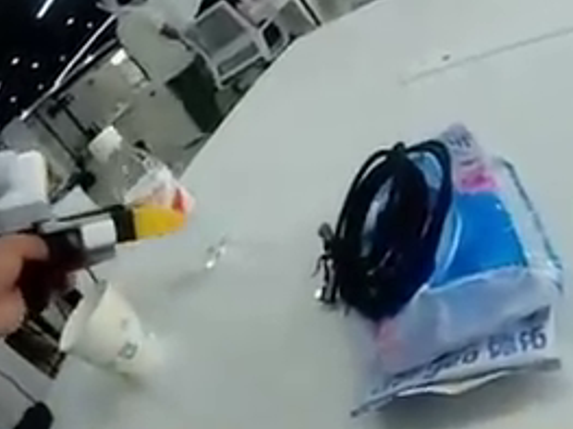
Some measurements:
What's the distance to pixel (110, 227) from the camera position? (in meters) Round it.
Pixel (110, 227) sits about 0.38 m away.
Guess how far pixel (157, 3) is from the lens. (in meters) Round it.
4.87 m.
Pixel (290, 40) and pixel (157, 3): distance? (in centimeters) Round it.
Best guess: 252 cm.
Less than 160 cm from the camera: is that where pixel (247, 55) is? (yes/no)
no
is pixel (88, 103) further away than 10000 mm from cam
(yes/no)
no
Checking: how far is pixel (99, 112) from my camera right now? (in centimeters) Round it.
Approximately 510 cm.
